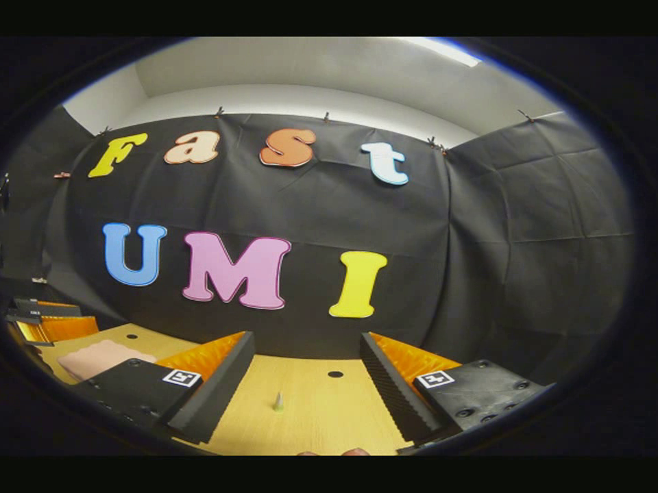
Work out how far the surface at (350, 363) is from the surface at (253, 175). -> 91.7 cm
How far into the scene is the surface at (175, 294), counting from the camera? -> 59.7 cm
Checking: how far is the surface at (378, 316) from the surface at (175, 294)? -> 78.2 cm
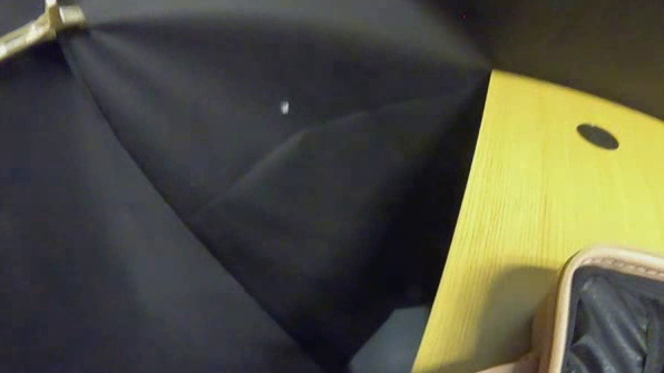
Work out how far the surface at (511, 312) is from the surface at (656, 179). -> 27.4 cm
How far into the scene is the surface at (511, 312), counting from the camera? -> 18.8 cm
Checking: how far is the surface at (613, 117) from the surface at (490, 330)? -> 40.3 cm
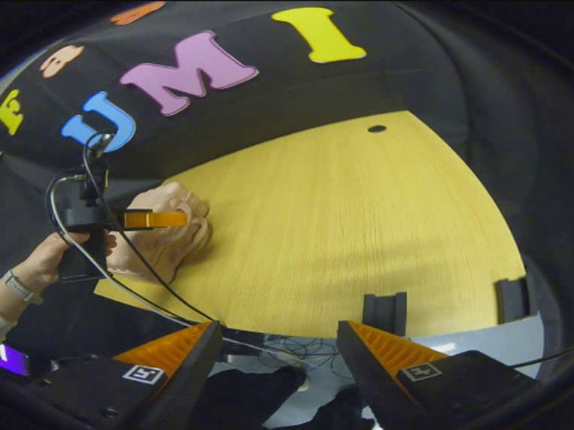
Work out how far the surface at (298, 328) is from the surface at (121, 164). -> 105.6 cm
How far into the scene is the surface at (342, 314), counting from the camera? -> 28.3 cm
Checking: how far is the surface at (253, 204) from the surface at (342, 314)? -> 36.8 cm
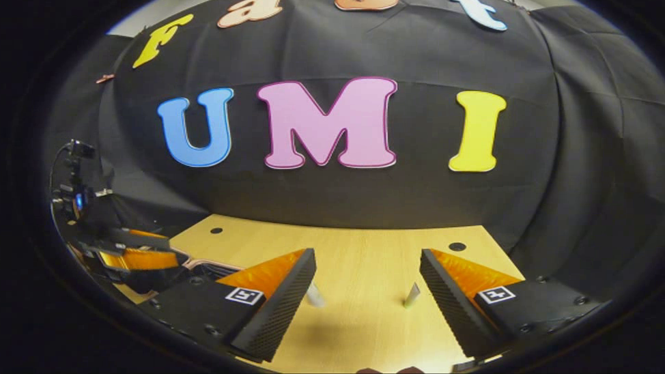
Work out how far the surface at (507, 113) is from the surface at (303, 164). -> 65.6 cm
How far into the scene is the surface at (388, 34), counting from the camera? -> 38.1 cm
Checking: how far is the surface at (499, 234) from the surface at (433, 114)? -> 62.0 cm
